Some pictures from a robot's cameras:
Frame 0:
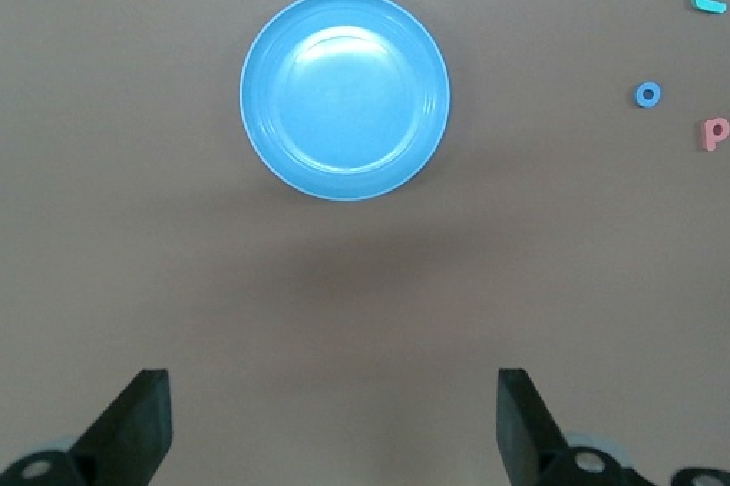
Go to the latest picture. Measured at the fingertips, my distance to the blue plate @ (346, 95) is 40 centimetres.
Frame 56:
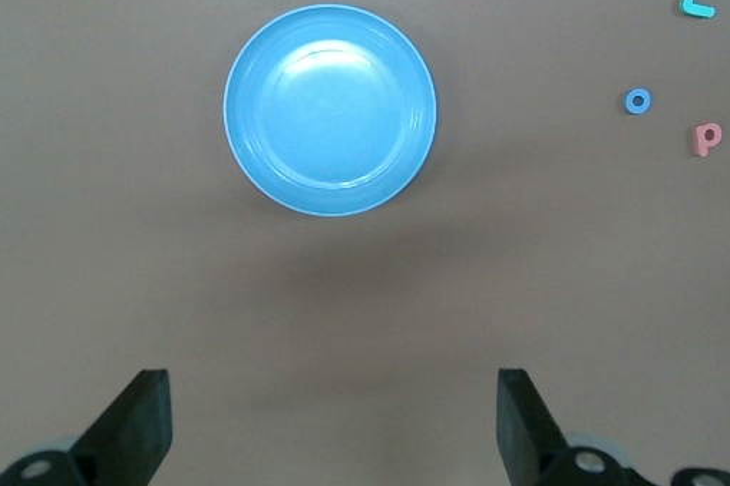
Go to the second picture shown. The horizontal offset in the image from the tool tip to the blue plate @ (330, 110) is 3 centimetres left.
